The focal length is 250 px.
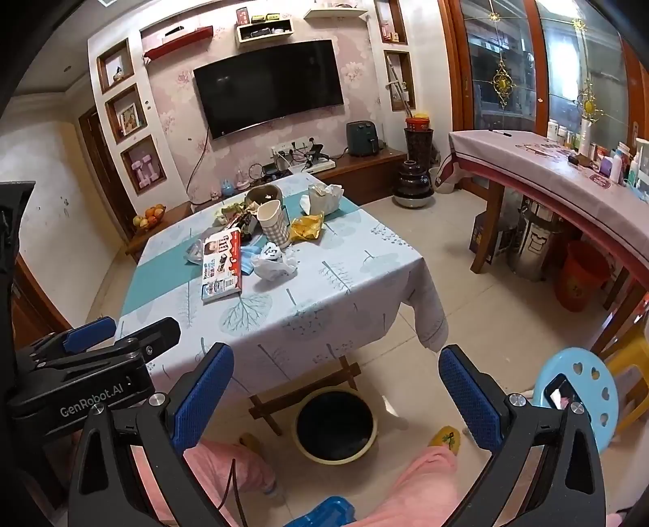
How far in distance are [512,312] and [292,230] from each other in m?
1.197

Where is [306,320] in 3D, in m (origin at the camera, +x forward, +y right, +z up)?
(0.394, -0.044, -0.069)

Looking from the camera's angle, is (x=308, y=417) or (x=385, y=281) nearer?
(x=385, y=281)

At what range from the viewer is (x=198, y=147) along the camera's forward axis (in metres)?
1.549

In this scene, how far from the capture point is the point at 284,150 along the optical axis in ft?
6.163

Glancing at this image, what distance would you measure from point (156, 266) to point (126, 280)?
198.7 cm

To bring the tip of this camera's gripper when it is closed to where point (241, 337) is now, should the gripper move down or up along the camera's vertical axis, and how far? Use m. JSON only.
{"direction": "down", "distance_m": 0.058}

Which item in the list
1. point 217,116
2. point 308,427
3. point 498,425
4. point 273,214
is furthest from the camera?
point 217,116

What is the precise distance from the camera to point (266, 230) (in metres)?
0.483

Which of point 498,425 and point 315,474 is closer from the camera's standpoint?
point 498,425

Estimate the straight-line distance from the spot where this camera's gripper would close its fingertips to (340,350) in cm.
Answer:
36.6

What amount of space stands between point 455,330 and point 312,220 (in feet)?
2.961

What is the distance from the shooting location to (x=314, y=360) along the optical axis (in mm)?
460

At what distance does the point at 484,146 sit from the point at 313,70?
1614 millimetres

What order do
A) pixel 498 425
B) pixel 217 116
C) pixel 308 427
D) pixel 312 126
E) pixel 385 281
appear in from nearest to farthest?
1. pixel 498 425
2. pixel 385 281
3. pixel 308 427
4. pixel 217 116
5. pixel 312 126

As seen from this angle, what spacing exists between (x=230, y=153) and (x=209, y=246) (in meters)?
1.615

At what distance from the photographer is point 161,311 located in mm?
423

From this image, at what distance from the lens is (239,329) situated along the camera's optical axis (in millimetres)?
368

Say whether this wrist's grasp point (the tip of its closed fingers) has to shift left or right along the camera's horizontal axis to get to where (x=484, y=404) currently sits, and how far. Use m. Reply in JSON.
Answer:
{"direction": "right", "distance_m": 0.059}

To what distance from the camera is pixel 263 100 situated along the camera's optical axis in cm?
153.9

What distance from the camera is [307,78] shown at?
156.7 centimetres

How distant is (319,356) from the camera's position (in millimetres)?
461

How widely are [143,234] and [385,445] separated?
6.075 feet

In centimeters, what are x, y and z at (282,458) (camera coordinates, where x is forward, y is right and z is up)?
(74.5, -19.7, -68.6)

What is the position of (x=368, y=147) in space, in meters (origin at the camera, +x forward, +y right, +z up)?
(1.939, 0.303, 1.132)

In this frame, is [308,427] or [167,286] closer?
[167,286]

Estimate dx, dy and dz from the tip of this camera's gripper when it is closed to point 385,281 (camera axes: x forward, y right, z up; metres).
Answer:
(0.295, 0.089, 0.029)
